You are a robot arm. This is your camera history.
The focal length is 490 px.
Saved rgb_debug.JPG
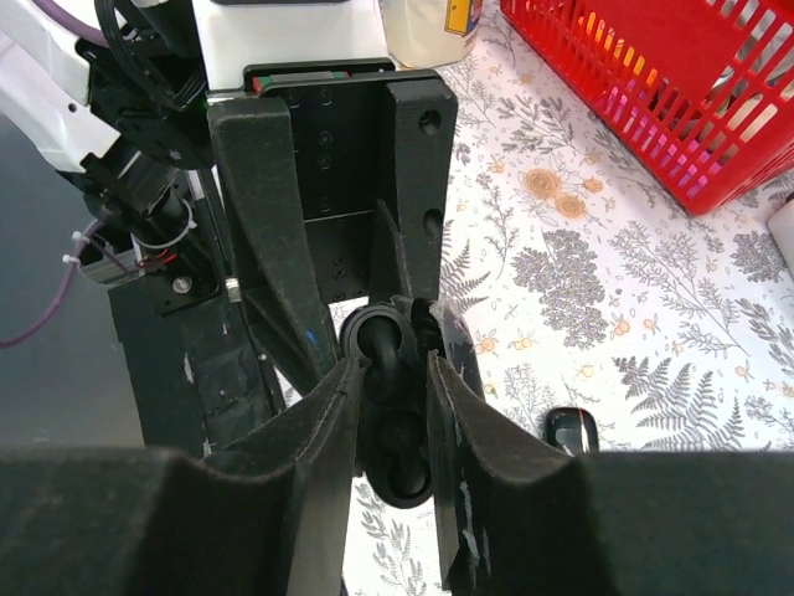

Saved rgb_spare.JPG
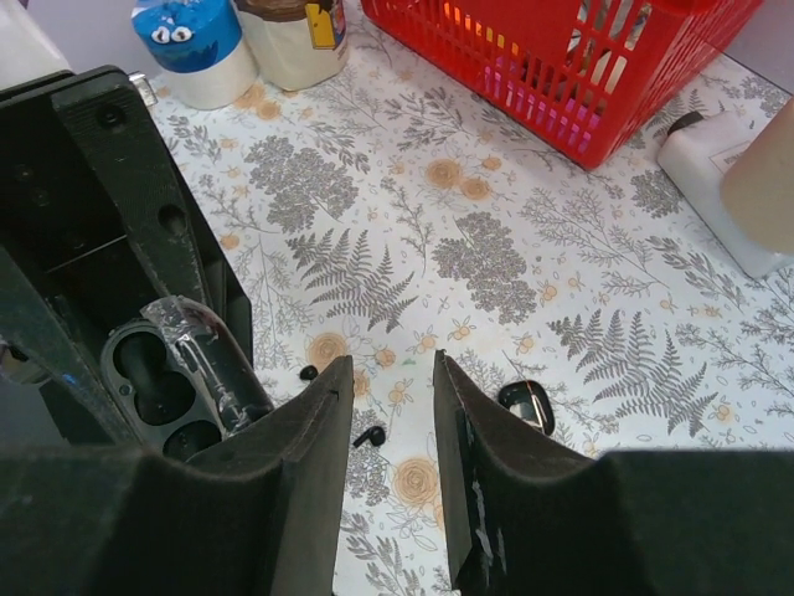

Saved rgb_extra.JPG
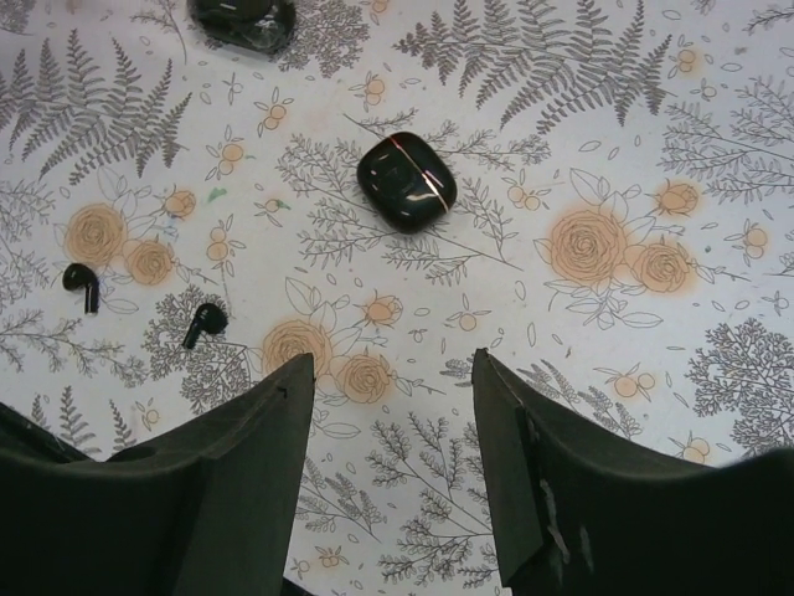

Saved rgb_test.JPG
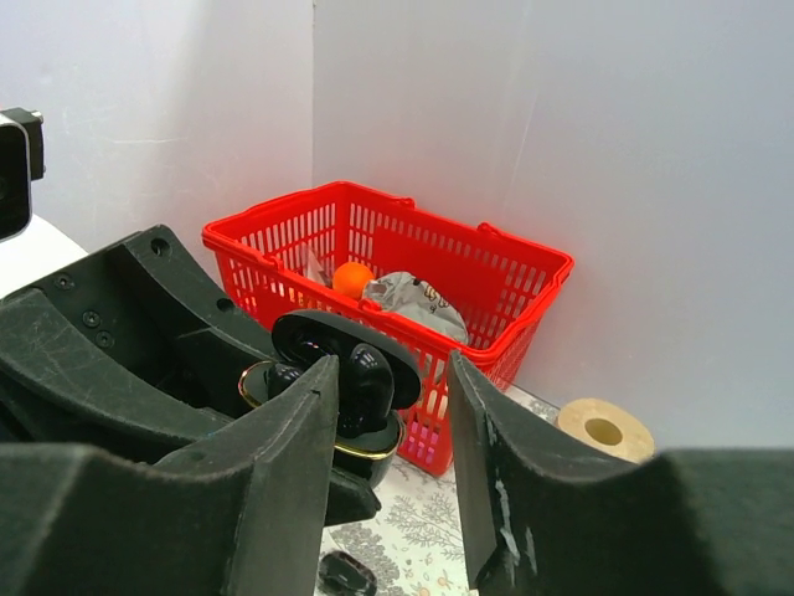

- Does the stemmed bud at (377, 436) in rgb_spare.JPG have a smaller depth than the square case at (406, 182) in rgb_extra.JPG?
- No.
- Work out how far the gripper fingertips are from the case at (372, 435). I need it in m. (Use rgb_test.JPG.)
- 0.022 meters.
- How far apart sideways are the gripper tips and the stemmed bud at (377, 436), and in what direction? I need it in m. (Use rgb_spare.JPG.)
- Left 0.017 meters.
